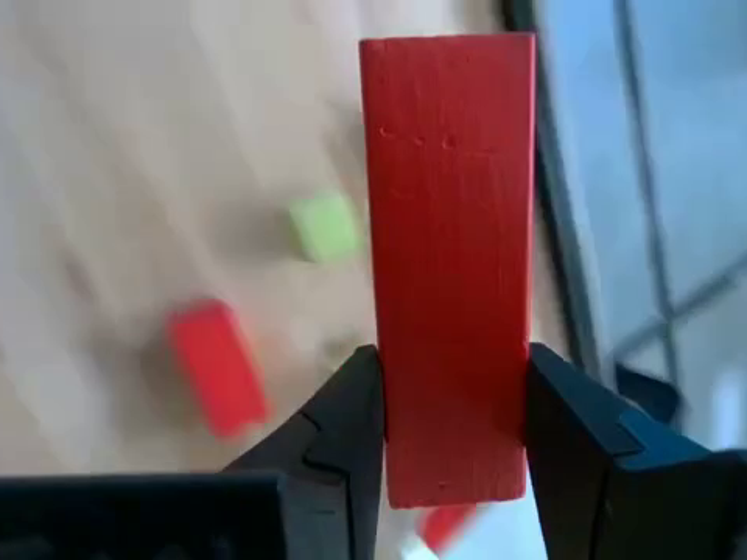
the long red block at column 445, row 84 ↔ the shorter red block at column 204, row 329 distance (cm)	20.6
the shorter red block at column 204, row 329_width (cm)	3.1
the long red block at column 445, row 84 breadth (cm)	2.7
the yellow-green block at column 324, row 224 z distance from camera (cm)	26.1
